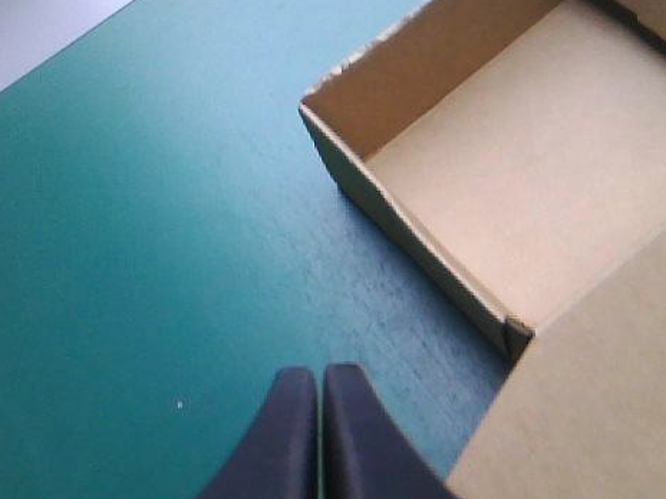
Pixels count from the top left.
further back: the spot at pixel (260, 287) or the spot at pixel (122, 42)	the spot at pixel (122, 42)
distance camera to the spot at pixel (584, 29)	19.2 in
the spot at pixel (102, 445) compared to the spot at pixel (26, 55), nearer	the spot at pixel (102, 445)
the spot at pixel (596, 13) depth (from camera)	19.4 in
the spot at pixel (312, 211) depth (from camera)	19.1 in
